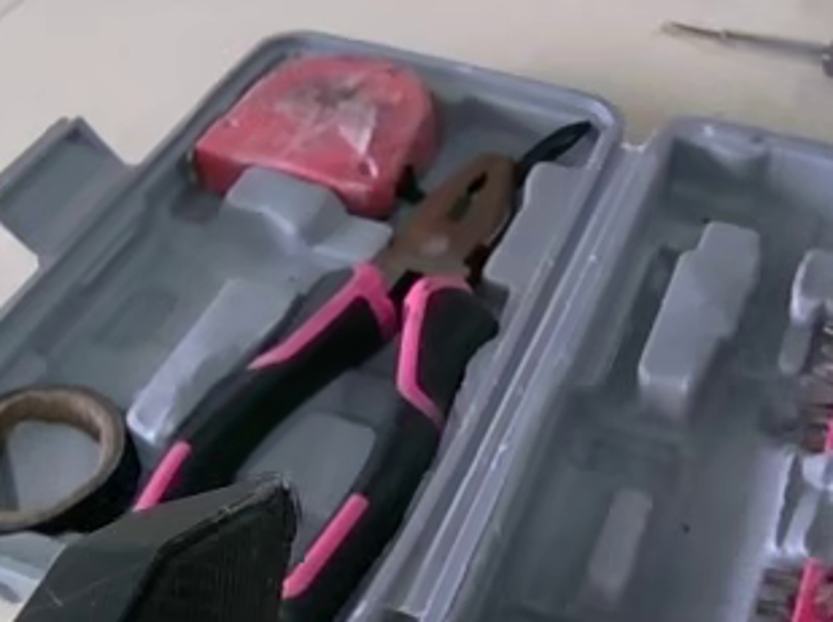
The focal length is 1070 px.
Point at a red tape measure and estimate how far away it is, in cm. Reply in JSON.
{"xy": [327, 130], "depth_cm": 30.2}
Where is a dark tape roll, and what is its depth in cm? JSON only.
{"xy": [33, 453], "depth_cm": 24.3}
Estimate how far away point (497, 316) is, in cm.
27.3
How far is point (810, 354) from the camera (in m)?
0.270
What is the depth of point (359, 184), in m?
0.293
